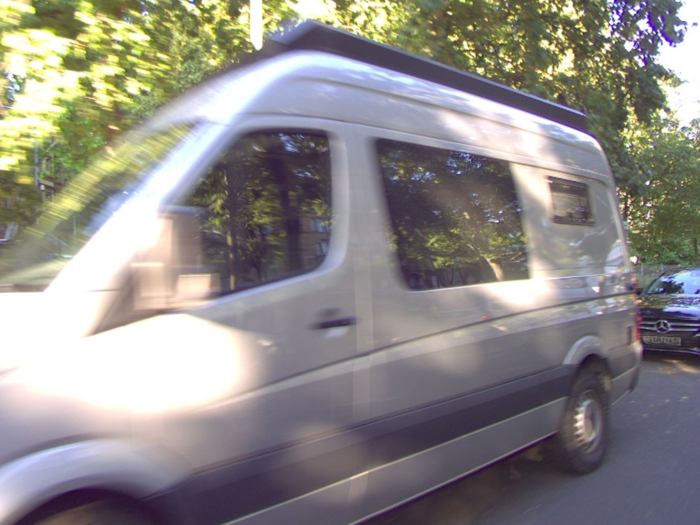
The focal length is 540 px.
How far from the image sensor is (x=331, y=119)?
258 centimetres

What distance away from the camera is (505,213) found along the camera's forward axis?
3.45m

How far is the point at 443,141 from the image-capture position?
3175 millimetres

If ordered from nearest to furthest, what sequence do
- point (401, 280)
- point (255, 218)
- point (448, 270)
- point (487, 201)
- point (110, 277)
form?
point (110, 277) < point (255, 218) < point (401, 280) < point (448, 270) < point (487, 201)

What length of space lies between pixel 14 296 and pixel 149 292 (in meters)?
2.01

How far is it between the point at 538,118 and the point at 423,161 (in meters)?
1.71

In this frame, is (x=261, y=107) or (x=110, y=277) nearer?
(x=110, y=277)

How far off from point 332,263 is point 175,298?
5.91 ft

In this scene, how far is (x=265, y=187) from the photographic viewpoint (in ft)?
7.26

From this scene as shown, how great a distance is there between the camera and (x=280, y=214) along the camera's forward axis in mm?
2217

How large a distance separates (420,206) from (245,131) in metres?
1.07

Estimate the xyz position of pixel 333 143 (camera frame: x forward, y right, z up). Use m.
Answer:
(2.62, -0.08, 0.56)

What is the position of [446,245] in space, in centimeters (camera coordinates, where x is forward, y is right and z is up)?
(303, 52, 9)

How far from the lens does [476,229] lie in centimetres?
321

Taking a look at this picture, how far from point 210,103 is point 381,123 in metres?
0.94

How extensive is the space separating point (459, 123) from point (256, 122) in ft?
4.98

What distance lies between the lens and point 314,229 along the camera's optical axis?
2.33 m

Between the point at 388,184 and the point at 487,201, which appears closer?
the point at 388,184

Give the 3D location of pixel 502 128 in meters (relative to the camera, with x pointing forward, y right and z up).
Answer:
(3.71, 1.01, 0.87)

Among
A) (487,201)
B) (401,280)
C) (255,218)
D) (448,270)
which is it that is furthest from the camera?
(487,201)

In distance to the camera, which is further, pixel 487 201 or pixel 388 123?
pixel 487 201

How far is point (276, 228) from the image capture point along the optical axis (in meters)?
2.24

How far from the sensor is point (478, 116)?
353cm
